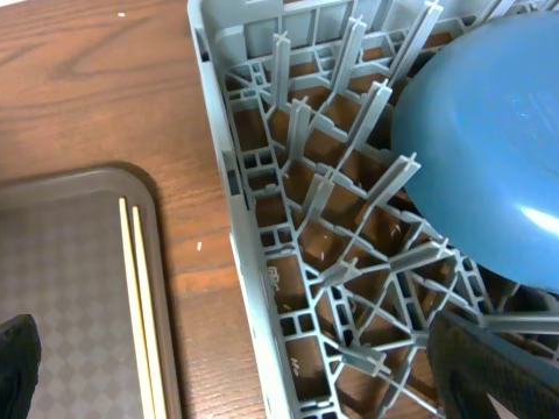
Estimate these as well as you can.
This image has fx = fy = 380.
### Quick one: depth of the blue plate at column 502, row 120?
Roughly 8.6 inches.

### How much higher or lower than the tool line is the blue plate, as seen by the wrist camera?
Up: 1.1 inches.

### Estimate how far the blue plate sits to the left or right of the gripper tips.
Right: 6.1 inches.

